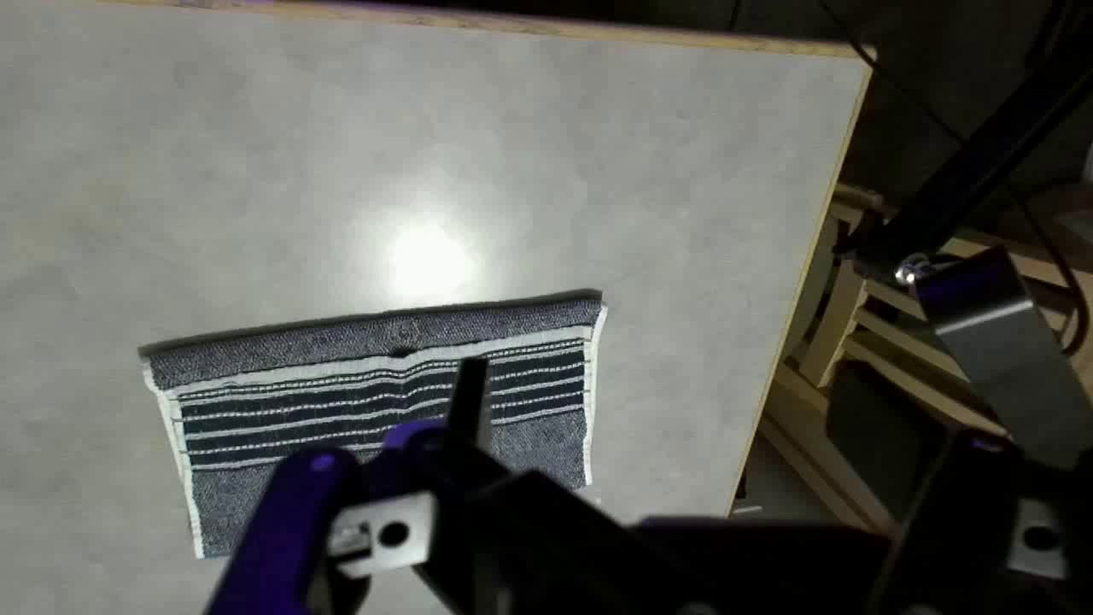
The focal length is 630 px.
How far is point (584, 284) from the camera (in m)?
0.632
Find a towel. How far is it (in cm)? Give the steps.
Location: (289, 414)
Edge pixels: (174, 452), (592, 383)
Size in pixels = √((592 - 174)² + (452 - 383)²) = 424 px
Real size ≈ 40.6 cm
Depth = focal length × real size / size in pixels = 630 × 40.6 / 424 = 60.3 cm
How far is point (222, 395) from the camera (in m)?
0.557
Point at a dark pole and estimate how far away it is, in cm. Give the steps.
Location: (983, 154)
Edge pixels: (972, 134), (1010, 173)
Size in pixels = √((1010 - 972)² + (173 - 134)²) = 54 px
Real size ≈ 3.2 cm
Depth = focal length × real size / size in pixels = 630 × 3.2 / 54 = 37.3 cm
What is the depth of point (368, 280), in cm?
56.2
